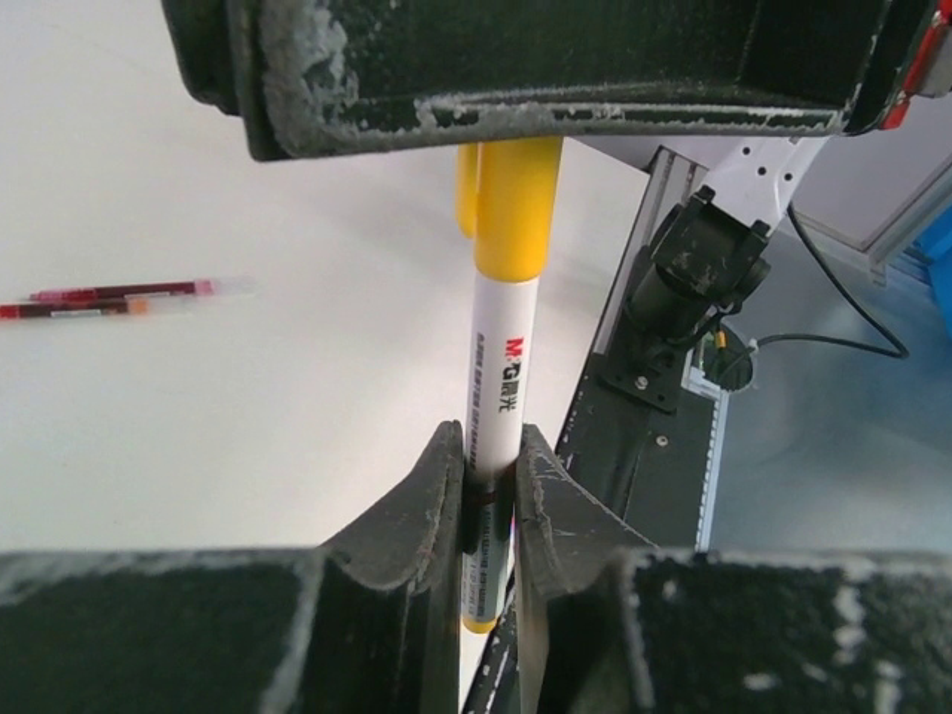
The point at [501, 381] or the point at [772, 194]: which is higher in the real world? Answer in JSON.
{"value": "point at [501, 381]"}

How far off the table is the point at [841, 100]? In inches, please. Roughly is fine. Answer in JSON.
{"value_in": 14}

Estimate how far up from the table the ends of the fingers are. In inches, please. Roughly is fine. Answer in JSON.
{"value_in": 11}

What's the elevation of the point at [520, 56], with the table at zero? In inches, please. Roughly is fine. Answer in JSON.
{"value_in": 14}

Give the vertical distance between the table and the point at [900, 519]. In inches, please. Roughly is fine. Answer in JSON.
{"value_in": 0}

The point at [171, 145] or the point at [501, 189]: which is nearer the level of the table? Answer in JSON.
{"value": "point at [171, 145]"}

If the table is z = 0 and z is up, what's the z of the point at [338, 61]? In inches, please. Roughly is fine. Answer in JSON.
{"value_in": 14}

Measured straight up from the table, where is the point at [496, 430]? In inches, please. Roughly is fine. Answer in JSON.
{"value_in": 12}

